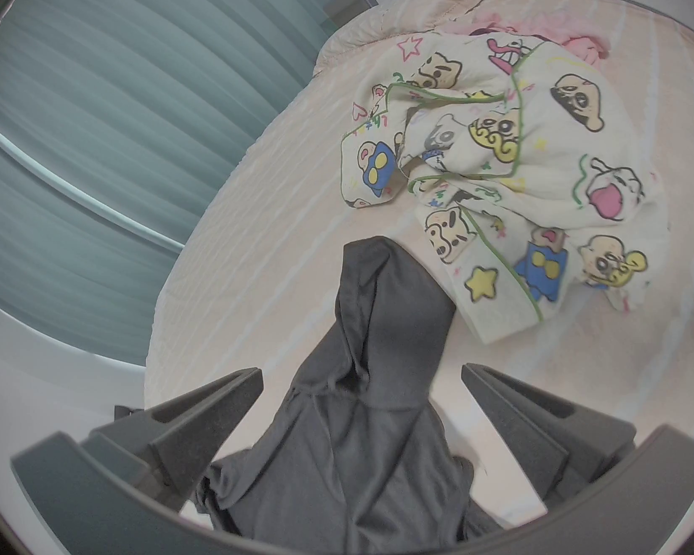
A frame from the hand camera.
How far into the scene is point (537, 134), counting from the camera? Report lengths in cm.
=> 8.5
What distance separates point (416, 396) from the camera? Report lengths in cm.
=> 13.2
camera to point (437, 402) distance pls
Report lengths in cm.
=> 13.3
I'd like to know which is nearer the camera: point (290, 365) or point (274, 238).
=> point (290, 365)
depth from camera for point (273, 236)
Report lengths in cm.
=> 34.9
